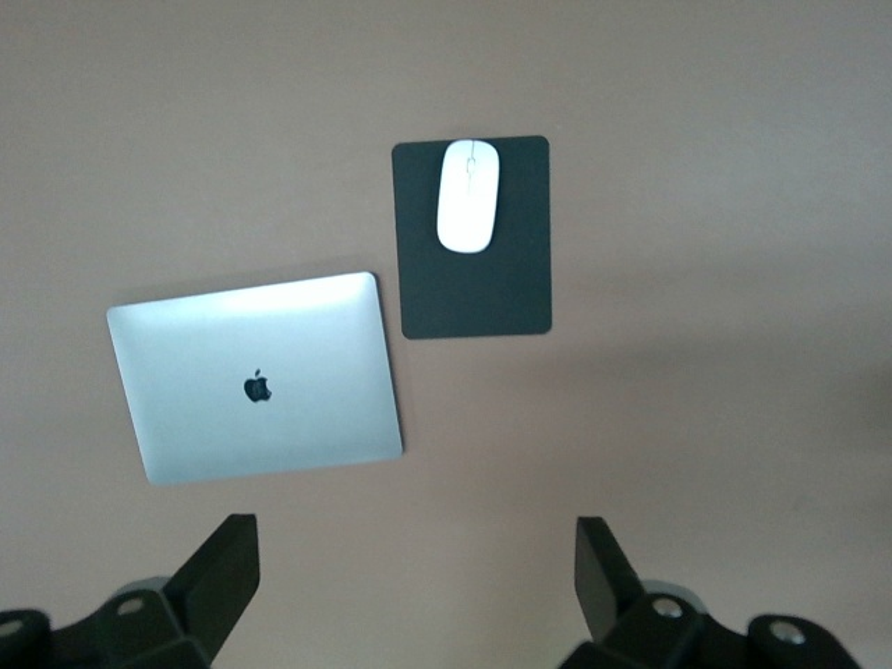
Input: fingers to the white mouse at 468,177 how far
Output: approximately 0.449 meters
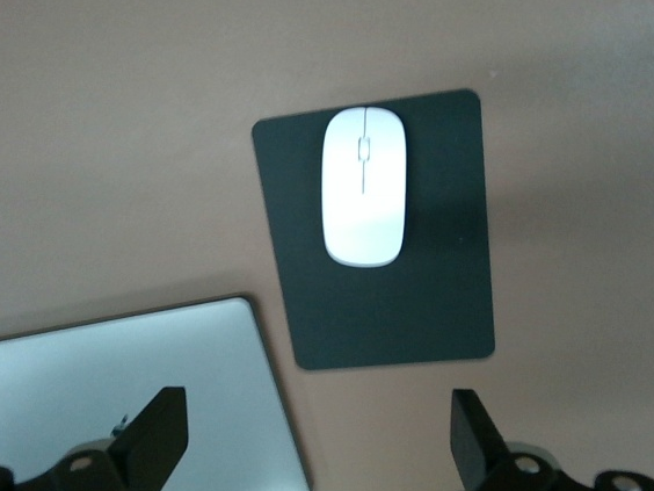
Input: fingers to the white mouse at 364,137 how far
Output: approximately 0.197 meters
